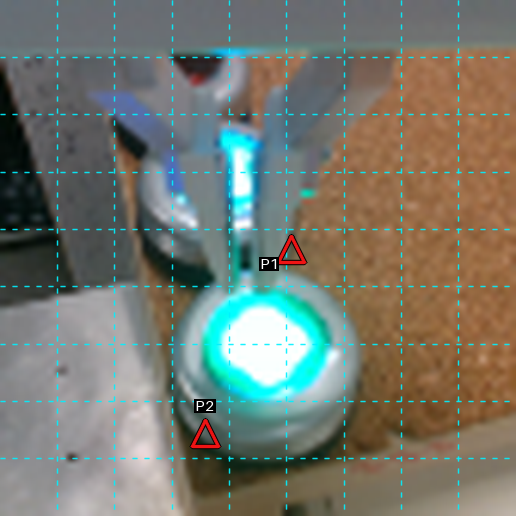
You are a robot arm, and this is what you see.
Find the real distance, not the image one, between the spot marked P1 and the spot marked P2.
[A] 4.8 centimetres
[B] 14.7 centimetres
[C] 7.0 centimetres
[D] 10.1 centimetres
[D]
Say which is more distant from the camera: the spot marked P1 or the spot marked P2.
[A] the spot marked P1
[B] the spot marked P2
[A]
